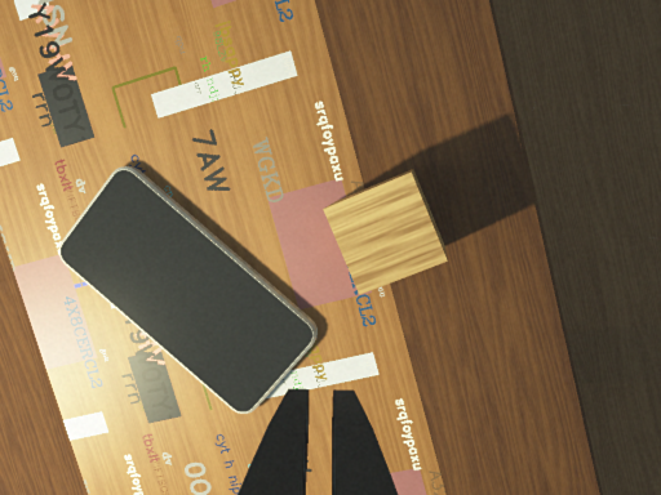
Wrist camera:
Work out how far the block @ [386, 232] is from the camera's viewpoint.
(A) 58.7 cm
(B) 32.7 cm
B
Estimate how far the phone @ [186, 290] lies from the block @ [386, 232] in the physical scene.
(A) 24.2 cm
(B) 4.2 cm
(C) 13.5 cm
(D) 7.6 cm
C
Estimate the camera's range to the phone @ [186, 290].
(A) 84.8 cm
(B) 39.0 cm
B
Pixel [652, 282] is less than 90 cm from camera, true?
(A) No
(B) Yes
A
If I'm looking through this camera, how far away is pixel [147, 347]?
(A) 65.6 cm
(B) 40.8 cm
B
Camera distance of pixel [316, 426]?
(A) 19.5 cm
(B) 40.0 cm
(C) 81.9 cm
B
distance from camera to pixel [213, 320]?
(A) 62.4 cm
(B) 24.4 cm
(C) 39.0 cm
C
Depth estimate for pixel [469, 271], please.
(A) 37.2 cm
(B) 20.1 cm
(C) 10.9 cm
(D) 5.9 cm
A
